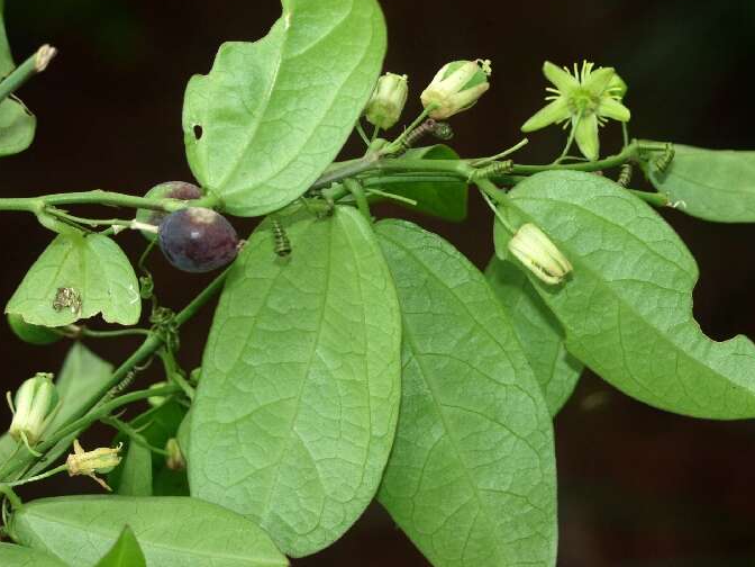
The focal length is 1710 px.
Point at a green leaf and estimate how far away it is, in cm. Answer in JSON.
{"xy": [301, 381], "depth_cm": 26.6}
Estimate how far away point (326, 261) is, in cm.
27.1
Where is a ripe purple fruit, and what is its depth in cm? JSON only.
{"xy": [198, 240], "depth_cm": 25.4}
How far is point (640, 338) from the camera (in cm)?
27.4
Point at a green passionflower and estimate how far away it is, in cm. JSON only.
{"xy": [581, 102], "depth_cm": 29.2}
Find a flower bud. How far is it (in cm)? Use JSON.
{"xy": [34, 407], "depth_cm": 28.3}
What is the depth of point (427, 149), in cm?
28.7
